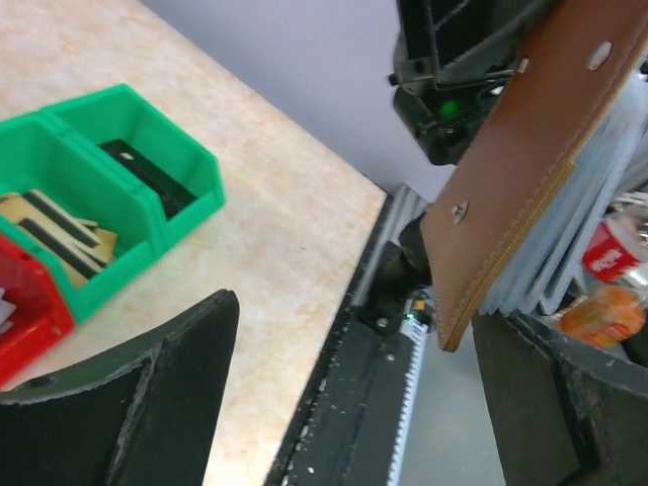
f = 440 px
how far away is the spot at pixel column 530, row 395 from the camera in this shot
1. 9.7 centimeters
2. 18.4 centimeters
1.
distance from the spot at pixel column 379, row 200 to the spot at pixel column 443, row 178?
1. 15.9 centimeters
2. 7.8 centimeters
1.
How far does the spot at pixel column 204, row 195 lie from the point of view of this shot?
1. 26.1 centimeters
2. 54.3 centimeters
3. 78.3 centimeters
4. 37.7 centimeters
2.
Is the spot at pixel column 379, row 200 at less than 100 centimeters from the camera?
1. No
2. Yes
2.
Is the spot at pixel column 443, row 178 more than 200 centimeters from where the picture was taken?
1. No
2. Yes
1.
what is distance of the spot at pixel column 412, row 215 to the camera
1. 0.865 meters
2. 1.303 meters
1.
